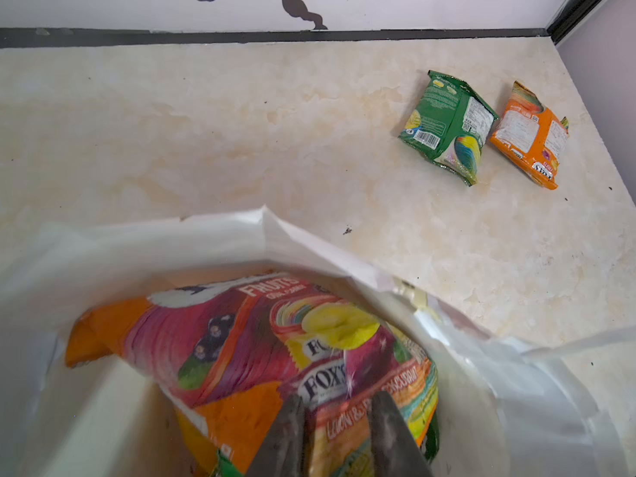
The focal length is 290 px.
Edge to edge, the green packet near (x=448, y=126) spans 12.3 cm.
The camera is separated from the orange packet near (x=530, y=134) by 48.1 cm.
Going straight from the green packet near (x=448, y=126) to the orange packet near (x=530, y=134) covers 16.2 cm.
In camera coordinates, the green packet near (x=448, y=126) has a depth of 43.3 cm.
